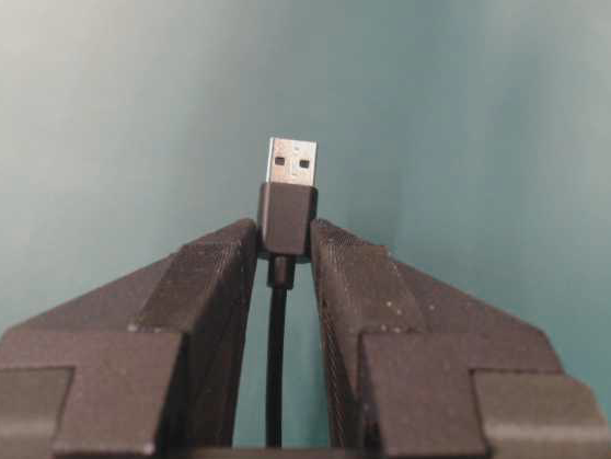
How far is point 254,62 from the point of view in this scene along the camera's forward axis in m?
0.219

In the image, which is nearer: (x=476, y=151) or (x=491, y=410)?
(x=491, y=410)

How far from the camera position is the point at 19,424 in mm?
69

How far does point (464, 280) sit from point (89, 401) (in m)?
0.131

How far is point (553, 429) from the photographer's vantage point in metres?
0.071

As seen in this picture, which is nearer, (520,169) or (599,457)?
(599,457)

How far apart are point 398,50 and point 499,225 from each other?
63 millimetres

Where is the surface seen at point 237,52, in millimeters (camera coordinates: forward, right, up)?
(221, -21, 55)

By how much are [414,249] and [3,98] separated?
136 mm

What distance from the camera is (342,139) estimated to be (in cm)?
20.6

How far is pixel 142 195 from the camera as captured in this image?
7.95 inches

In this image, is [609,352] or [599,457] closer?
[599,457]

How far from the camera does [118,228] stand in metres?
0.198

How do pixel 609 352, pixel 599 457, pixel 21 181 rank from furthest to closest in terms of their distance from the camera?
pixel 21 181 > pixel 609 352 > pixel 599 457

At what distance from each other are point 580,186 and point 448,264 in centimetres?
4.3

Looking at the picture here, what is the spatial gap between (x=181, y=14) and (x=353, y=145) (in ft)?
0.244

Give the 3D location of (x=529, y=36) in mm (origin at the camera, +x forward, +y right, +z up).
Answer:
(215, 67, 58)

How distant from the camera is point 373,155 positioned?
0.203 metres

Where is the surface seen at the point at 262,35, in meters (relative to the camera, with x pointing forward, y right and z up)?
(0.223, -0.014, 0.061)

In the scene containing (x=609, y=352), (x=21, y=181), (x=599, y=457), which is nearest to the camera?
(x=599, y=457)

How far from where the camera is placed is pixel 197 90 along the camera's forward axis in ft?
0.709

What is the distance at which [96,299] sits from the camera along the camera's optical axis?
98mm

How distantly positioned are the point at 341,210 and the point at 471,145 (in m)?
0.042
